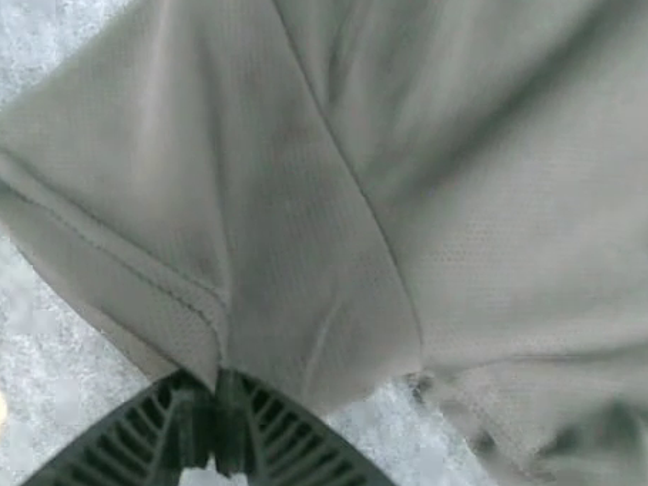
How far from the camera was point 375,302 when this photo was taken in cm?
16.2

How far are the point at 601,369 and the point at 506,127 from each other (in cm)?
6.3

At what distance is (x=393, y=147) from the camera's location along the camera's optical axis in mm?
171

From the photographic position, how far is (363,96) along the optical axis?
173 mm

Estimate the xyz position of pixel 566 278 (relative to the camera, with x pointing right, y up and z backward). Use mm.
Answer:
(57, -8, -158)

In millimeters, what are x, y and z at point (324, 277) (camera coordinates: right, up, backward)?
(0, -9, -164)

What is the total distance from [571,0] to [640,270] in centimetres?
7.2

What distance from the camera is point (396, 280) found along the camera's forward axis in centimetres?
16.3

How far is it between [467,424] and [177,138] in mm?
103

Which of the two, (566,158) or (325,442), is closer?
(325,442)

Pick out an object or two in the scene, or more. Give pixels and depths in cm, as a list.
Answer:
- olive shirt (398,166): 17.1 cm

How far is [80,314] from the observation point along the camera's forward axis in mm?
161

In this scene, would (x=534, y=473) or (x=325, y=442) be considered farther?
(x=534, y=473)

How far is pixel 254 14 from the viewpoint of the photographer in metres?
0.17

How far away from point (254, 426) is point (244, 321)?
53 mm

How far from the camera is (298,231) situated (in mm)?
166

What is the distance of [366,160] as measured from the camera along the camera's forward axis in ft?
0.56
